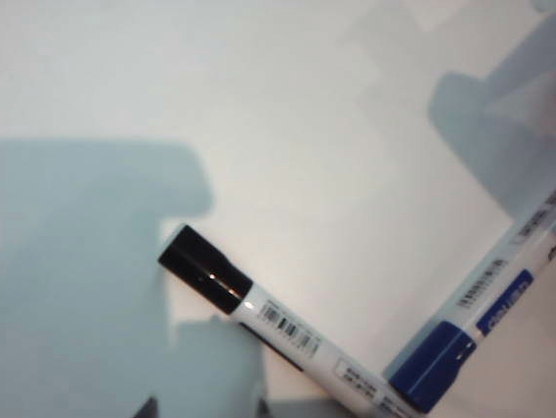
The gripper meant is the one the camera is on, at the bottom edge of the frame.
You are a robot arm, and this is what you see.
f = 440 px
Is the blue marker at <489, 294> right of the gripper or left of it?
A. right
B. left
A. right
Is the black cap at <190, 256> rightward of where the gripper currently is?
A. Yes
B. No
B. No
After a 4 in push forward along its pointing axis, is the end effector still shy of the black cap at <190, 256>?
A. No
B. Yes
A. No
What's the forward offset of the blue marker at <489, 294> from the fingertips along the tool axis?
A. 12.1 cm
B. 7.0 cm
B. 7.0 cm
